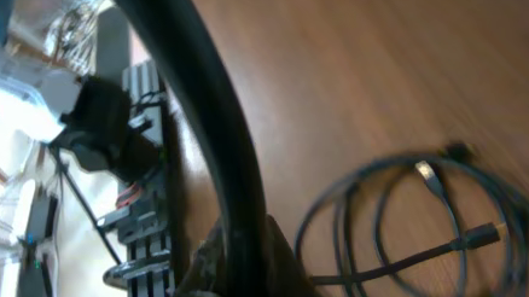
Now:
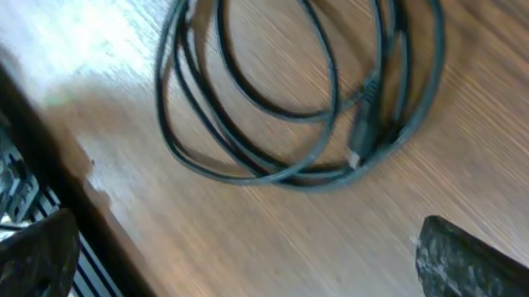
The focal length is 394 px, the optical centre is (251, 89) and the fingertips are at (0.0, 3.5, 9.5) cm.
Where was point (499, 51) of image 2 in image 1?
out of view
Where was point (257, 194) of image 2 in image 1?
out of view
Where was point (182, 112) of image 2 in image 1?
[321, 242]
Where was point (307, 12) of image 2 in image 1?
[456, 234]
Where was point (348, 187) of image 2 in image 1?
out of view
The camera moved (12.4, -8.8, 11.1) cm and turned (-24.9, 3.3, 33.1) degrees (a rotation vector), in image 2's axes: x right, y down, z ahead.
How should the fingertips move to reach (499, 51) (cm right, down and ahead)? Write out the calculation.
Same point in image 1: out of view, so can't triangulate
Estimated depth: about 20.4 cm
Right of the camera: about 13.0 cm
Down from the camera: about -2.0 cm
Offset = (right, down, depth) - fingertips = (13.0, -2.0, 20.4) - (0.0, 3.5, 9.5) = (13.0, -5.5, 10.9) cm
Between the fingers? no
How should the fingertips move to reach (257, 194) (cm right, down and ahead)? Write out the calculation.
Same point in image 1: out of view, so can't triangulate
Estimated depth: about 28.4 cm
Right of the camera = (x - centre x) * depth / focal length = (257 - 251) * 28.4 / 394 = 0.4 cm
Down from the camera = (y - centre y) * depth / focal length = (194 - 89) * 28.4 / 394 = 7.6 cm
Offset = (right, down, depth) - fingertips = (0.4, 7.6, 28.4) - (0.0, 3.5, 9.5) = (0.4, 4.1, 18.9) cm
Between the fingers? no
